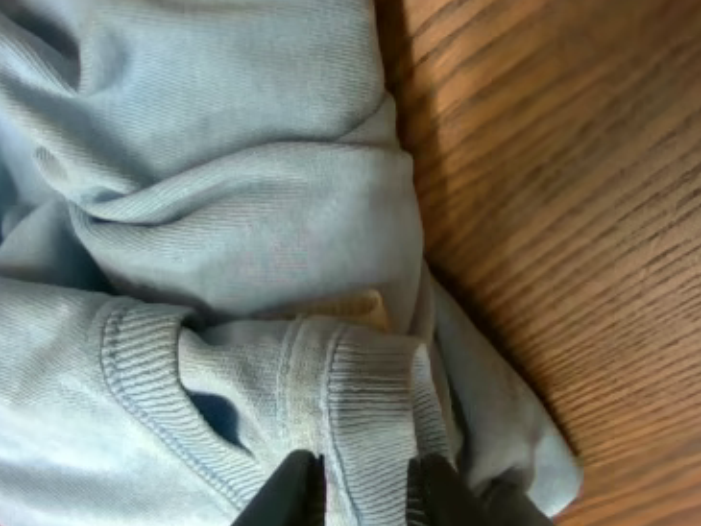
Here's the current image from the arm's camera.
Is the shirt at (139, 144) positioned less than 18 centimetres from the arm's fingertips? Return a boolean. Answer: true
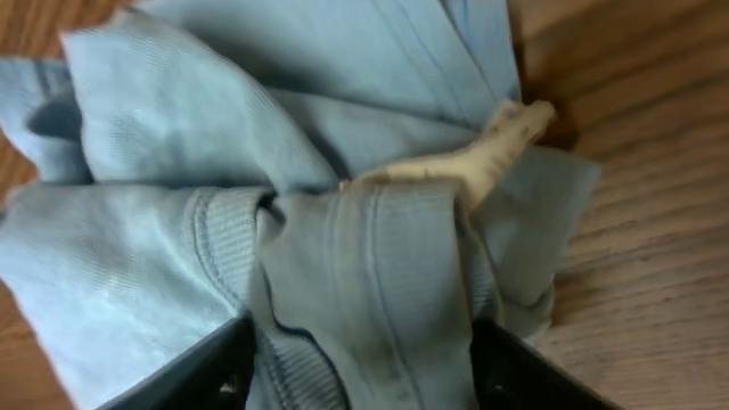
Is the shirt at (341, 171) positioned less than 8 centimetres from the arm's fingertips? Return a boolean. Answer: true
